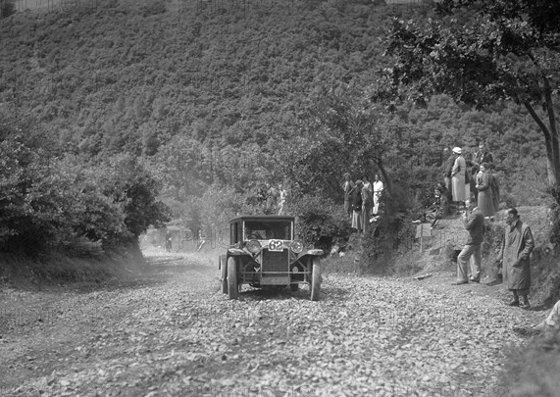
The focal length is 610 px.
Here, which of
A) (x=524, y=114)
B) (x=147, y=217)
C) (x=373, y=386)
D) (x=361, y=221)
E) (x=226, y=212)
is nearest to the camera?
(x=373, y=386)

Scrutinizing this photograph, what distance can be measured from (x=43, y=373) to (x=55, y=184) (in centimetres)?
1036

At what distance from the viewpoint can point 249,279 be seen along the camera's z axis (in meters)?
12.7

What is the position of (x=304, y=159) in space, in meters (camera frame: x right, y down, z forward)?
(1.02, -1.63, 25.17)

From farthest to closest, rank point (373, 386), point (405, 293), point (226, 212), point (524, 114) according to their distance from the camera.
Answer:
point (226, 212), point (524, 114), point (405, 293), point (373, 386)

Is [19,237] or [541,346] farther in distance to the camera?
[19,237]

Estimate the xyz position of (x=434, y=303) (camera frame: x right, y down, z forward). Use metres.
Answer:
(2.98, 2.02, 11.68)

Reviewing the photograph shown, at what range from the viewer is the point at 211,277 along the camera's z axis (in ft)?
64.9

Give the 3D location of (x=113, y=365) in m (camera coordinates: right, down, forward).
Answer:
(-2.13, 2.13, 7.71)

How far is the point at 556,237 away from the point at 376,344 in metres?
6.29

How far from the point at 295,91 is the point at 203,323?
68345 mm

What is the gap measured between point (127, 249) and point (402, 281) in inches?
588

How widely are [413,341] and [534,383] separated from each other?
2.86 metres

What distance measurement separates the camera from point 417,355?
25.6ft

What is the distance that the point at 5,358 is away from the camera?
957 cm

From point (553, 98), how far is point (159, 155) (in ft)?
207

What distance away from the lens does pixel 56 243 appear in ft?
60.0

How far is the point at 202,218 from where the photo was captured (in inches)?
2326

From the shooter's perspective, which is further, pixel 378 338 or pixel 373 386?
pixel 378 338

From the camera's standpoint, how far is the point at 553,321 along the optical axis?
8.46 metres

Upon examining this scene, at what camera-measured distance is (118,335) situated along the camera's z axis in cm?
963

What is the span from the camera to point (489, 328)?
9.29 m

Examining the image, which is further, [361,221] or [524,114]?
[524,114]
